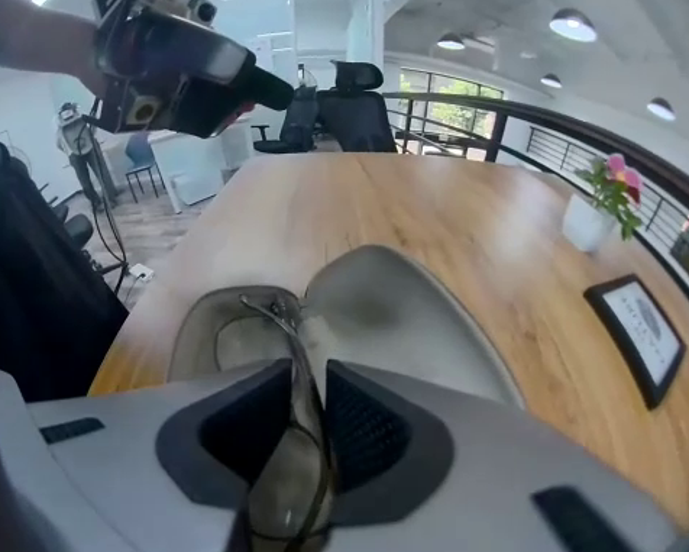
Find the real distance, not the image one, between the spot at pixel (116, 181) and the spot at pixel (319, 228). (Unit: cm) 423.6 cm
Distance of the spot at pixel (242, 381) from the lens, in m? 0.082 m
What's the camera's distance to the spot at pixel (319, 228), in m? 0.250 m
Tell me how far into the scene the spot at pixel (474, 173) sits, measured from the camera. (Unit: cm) 44.8 cm
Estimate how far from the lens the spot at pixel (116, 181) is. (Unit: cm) 214.0 cm
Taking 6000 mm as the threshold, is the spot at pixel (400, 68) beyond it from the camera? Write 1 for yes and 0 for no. 0
